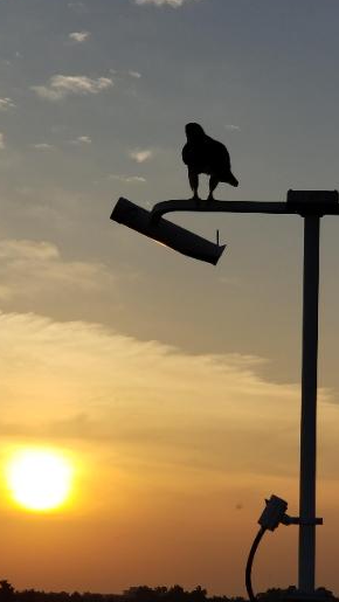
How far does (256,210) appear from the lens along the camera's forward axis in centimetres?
1054

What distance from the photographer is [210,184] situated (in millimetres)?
10884

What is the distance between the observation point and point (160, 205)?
35.1 feet

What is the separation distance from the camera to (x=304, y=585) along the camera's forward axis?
32.6 feet

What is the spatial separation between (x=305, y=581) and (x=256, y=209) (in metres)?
3.17

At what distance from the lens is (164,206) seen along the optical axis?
1069cm

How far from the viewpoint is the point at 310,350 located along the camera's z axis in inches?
410

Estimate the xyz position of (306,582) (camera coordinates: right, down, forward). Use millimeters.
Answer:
(1125, 2308, 9933)

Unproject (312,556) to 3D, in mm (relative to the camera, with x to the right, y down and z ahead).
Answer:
(1173, 2097, 9936)

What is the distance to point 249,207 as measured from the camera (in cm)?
1055

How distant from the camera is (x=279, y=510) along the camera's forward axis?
10.0 meters

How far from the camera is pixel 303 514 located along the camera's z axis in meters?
10.0

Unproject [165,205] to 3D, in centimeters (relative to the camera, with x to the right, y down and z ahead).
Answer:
(-4, -84, 1069)
